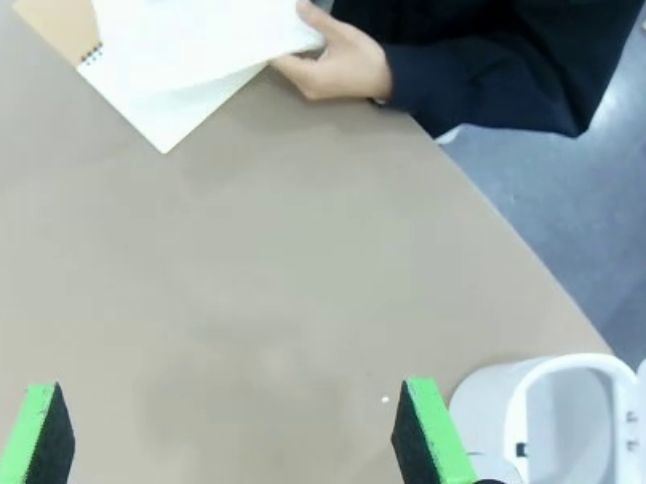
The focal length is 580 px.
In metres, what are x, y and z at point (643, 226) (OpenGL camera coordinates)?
(0.999, 0.055, -1.626)

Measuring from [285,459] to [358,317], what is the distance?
146 millimetres

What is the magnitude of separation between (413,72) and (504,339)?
0.27 meters

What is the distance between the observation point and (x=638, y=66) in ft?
5.83

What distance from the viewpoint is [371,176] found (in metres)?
0.57

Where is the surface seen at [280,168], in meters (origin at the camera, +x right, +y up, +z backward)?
(-0.040, 0.071, -0.559)

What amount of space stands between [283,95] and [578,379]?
393 millimetres

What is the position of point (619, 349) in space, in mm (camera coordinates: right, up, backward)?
(863, -302, -1519)

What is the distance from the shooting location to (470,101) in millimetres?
553

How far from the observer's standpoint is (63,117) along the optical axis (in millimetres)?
546

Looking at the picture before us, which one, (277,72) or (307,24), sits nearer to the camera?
(307,24)

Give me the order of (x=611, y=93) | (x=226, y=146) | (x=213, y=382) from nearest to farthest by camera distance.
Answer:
(x=213, y=382) → (x=226, y=146) → (x=611, y=93)

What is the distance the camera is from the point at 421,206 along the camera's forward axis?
1.861 feet

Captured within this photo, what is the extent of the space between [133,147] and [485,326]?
0.38m

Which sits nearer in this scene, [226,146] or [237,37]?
[237,37]

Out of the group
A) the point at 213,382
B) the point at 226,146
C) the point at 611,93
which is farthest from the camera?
the point at 611,93

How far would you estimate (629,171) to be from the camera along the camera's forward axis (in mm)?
1663

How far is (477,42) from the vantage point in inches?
21.82

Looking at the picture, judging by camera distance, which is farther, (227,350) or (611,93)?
(611,93)

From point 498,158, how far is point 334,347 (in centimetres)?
123.1

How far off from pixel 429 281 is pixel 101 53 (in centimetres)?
41.0

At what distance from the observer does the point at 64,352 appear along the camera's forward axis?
492 millimetres

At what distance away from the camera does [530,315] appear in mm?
554
